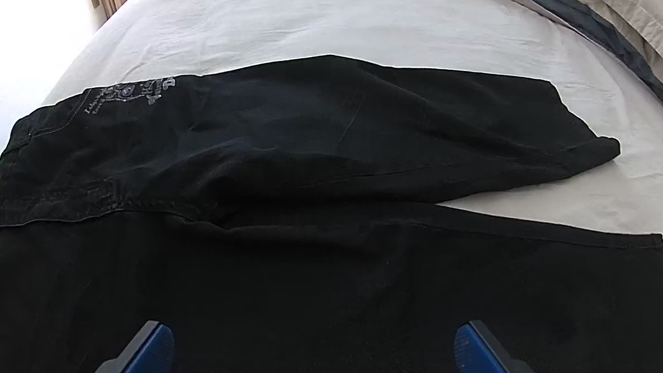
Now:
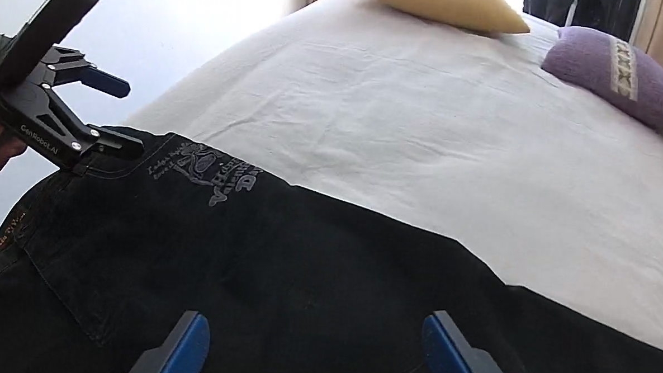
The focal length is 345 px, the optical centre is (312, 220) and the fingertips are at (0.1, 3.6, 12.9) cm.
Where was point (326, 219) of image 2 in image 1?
[239, 78]
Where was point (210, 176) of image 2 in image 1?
[138, 92]
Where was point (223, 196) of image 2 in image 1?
[157, 95]
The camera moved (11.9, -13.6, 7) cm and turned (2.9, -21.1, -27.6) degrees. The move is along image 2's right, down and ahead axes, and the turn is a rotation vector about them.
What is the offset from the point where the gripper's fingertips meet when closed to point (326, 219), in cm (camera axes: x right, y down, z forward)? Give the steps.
Same point in image 1: (239, 78)
Lens distortion: too large to triangulate
Depth: about 30.6 cm
Right of the camera = (x - centre x) * depth / focal length = (326 - 312) * 30.6 / 345 = 1.2 cm
Down from the camera = (y - centre y) * depth / focal length = (219 - 220) * 30.6 / 345 = -0.1 cm
Offset = (right, down, depth) - fingertips = (1.2, -0.1, 30.6) - (0.1, 3.6, 12.9) = (1.1, -3.7, 17.7) cm
Would closing now pinch that exact spot? no
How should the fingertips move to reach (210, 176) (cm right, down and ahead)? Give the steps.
Same point in image 1: (138, 92)
Lens distortion: too large to triangulate
Depth: about 32.9 cm
Right of the camera: about -10.1 cm
Down from the camera: about -4.4 cm
Offset = (right, down, depth) - fingertips = (-10.1, -4.4, 32.9) - (0.1, 3.6, 12.9) = (-10.2, -8.0, 20.0) cm
Would closing now pinch that exact spot? no
